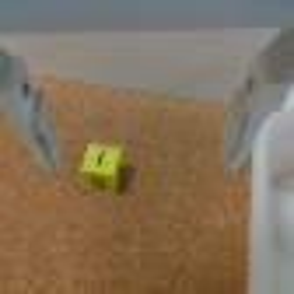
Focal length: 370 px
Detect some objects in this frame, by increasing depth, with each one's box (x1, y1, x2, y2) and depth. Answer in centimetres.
- white plastic bin: [248, 88, 294, 294]; 26.6 cm
- yellow cube: [80, 144, 122, 192]; 36.0 cm

